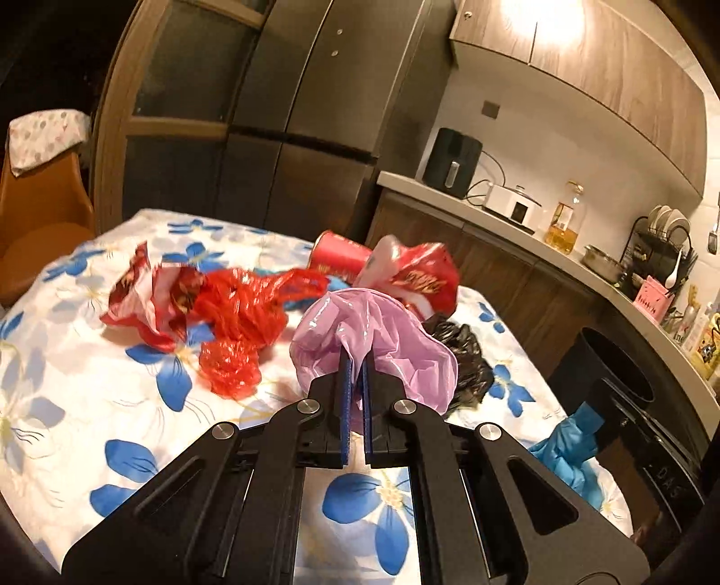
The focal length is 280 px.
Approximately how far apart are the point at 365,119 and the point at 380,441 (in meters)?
0.895

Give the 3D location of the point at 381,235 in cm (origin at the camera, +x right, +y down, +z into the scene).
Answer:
(9.0, -18.9, 100.1)

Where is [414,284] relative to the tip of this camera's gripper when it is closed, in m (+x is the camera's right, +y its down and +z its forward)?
(0.063, -0.037, 0.166)

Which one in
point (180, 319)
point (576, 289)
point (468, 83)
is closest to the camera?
point (180, 319)

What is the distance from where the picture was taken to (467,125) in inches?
46.44

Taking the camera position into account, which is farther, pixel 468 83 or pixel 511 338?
pixel 468 83

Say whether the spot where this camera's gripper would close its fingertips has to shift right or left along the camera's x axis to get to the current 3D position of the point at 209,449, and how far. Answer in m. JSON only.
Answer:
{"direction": "left", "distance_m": 0.039}

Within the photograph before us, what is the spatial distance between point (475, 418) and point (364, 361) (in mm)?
197

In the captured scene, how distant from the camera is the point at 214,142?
3.339ft

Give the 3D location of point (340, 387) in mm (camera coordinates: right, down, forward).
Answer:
(-5, 34, 89)

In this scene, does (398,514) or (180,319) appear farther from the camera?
(180,319)

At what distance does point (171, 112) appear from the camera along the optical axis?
751 mm

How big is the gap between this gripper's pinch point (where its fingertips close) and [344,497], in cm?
10.2

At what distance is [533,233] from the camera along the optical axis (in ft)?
3.349

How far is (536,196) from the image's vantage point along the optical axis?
1.146 metres

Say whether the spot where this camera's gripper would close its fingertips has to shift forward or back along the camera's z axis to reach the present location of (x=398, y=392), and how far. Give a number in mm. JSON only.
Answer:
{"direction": "back", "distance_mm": 43}

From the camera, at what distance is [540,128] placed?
1.016m

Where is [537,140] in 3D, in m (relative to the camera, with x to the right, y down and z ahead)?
(0.945, -0.765, 1.047)

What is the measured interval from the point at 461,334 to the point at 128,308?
26.7 centimetres

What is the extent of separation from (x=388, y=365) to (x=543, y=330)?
1.010 meters

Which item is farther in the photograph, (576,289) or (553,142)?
(553,142)

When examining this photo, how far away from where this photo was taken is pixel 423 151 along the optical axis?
1286 millimetres

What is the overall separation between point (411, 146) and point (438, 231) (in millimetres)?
473

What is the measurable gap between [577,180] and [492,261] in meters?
0.860

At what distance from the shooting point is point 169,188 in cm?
93.1

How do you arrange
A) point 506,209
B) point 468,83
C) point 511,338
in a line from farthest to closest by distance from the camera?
1. point 468,83
2. point 506,209
3. point 511,338

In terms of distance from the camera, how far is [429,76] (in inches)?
34.17
